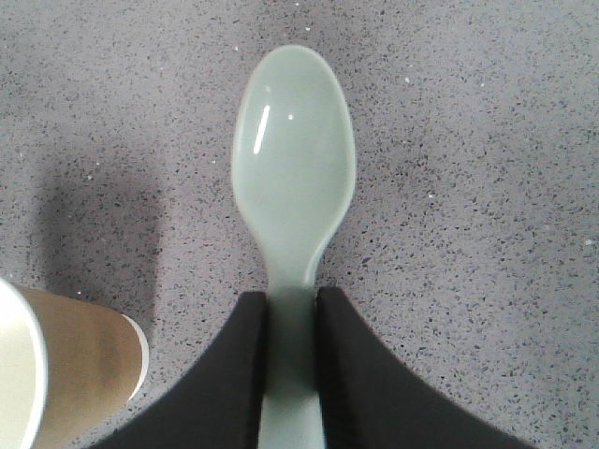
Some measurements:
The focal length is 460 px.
1. How far is point column 471, row 381 located from point column 579, row 204, in centimetres?
12.4 centimetres
2. Estimate the camera's range to point column 207, row 79. In centimetres, please.
32.0 centimetres
3. What is the depth value of point column 390, row 66, in centimetres?
31.3 centimetres
4. How far off is point column 585, row 354 from whoever took this picture, in centimetres?
25.8 centimetres
5. What's the range from the camera to point column 579, row 204, in centimetres?
28.0 centimetres
6. Of point column 471, row 381 and point column 398, row 122, which is a longer way from the camera?
point column 398, row 122
